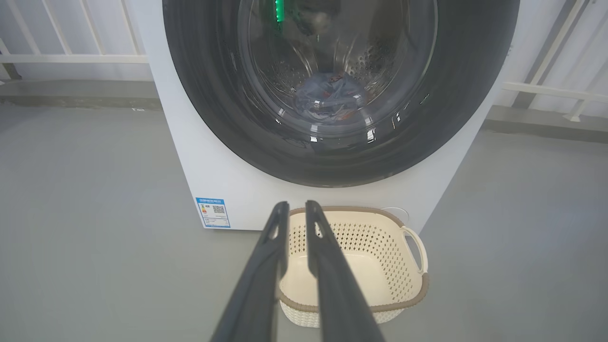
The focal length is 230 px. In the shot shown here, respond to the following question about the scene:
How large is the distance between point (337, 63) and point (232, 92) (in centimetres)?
21.4

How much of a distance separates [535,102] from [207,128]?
6.081 ft

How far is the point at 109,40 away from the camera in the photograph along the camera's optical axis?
0.957 m

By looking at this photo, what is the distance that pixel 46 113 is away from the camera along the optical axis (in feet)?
3.152

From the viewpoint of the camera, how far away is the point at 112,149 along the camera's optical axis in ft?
2.597

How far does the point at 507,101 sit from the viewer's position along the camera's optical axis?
52.14 inches

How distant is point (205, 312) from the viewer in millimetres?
451

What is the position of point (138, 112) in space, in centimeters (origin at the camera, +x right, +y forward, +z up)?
(-72.0, 98.5, 23.1)

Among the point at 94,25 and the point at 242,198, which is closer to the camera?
the point at 242,198

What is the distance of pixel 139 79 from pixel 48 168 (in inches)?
22.00

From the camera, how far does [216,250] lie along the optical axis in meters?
0.563

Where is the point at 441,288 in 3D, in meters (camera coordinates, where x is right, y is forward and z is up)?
(0.303, 0.505, -0.274)

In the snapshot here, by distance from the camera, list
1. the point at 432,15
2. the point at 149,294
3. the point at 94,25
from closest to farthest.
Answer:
the point at 432,15
the point at 149,294
the point at 94,25

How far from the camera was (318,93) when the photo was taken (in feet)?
1.551

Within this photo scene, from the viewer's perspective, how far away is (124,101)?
0.974 m

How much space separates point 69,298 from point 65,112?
36.21 inches

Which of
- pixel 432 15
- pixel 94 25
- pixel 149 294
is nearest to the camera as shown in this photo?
pixel 432 15

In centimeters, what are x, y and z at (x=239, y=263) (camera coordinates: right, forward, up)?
(-15.1, 53.5, -22.9)

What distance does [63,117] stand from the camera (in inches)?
36.83

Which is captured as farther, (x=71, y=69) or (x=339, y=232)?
(x=71, y=69)

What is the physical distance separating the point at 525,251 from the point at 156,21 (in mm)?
945

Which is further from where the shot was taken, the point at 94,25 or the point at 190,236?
the point at 94,25

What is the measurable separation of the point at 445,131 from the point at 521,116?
132.8 cm
